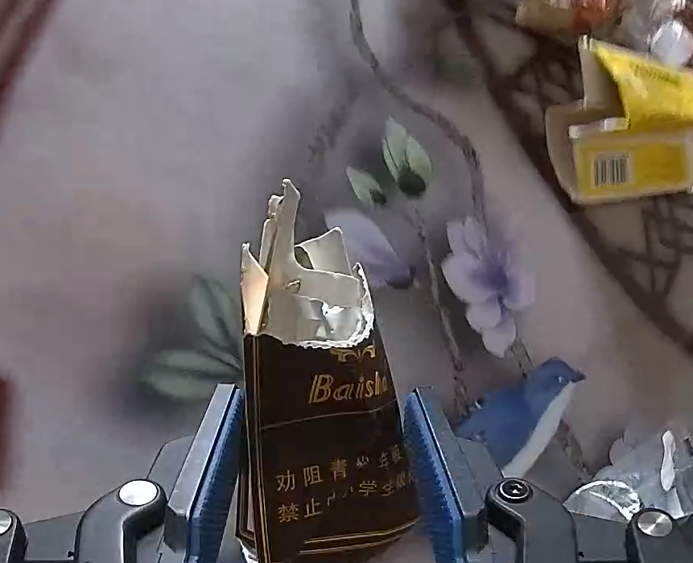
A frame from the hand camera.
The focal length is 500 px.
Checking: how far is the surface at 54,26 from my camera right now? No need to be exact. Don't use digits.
Six inches.
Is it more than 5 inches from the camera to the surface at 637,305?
Yes.
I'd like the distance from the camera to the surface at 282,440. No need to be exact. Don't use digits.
Four inches.
